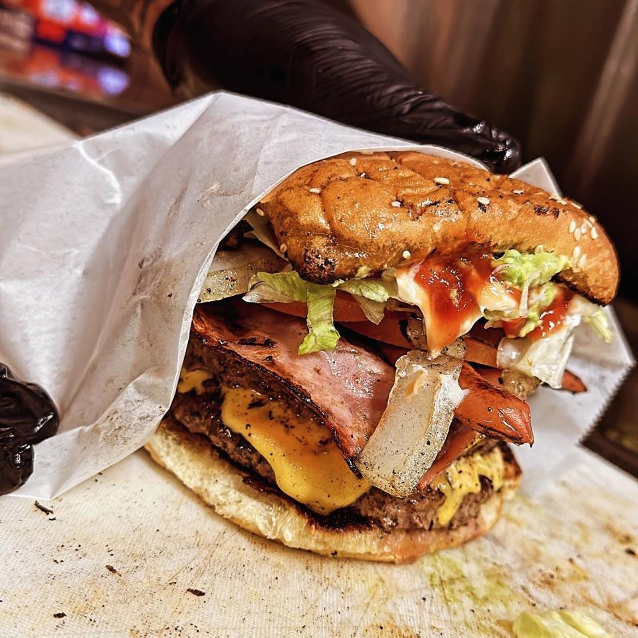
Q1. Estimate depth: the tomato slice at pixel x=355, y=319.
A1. 29.3 centimeters

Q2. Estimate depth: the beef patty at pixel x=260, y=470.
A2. 30.0 centimeters

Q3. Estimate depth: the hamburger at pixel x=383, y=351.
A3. 30.7 centimeters

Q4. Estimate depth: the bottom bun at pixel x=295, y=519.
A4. 29.3 centimeters

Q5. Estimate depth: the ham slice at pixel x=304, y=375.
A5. 28.6 centimeters

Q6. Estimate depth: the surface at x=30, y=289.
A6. 30.9 centimeters

